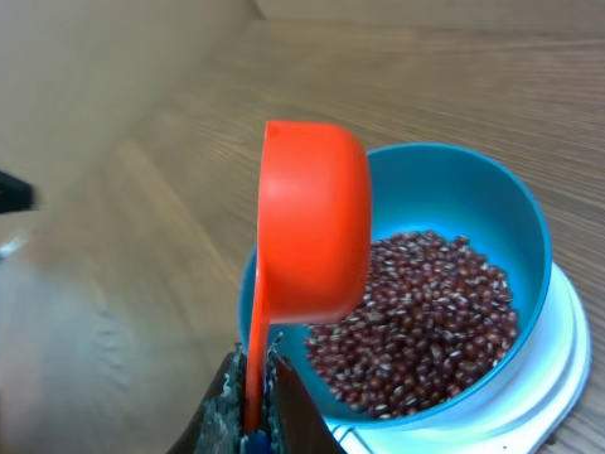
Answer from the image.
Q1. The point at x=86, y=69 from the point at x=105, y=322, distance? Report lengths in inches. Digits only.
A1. 21.9

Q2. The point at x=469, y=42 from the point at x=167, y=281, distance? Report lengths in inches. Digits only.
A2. 17.3

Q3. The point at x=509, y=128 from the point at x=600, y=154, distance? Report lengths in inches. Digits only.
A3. 2.9

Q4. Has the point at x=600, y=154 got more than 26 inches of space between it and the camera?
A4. No

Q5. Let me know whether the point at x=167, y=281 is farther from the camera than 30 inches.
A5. No

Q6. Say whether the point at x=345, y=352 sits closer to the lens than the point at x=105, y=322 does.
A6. Yes

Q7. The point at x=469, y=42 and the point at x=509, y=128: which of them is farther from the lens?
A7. point at x=469, y=42

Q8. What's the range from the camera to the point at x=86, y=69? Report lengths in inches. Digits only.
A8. 30.8

